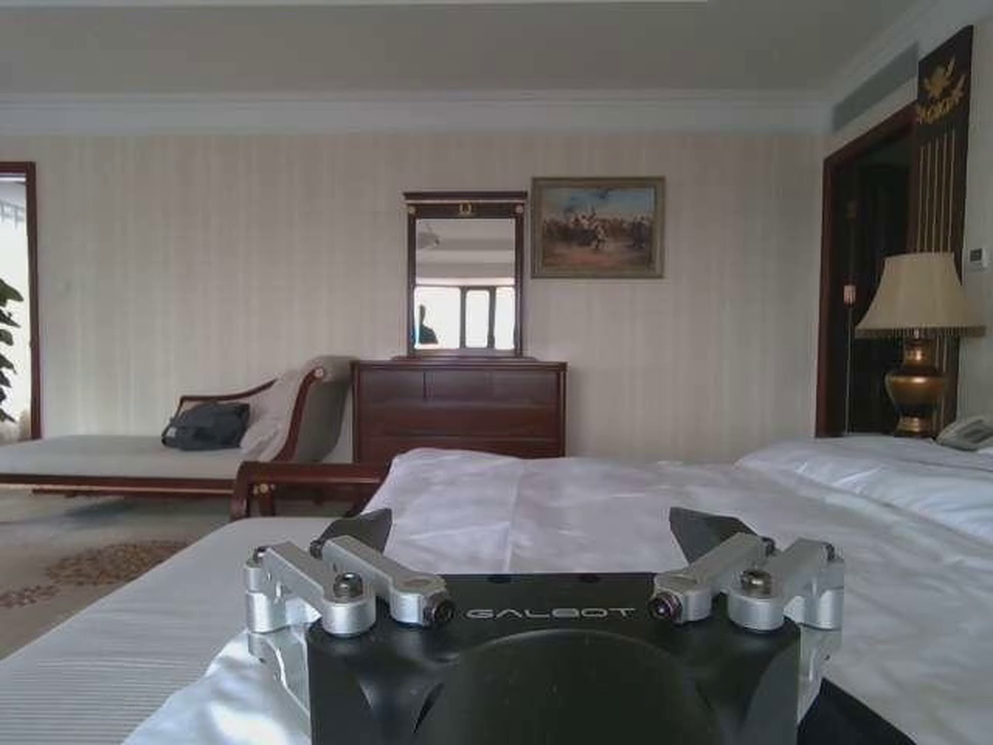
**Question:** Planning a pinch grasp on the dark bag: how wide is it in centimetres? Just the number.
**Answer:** 25.5

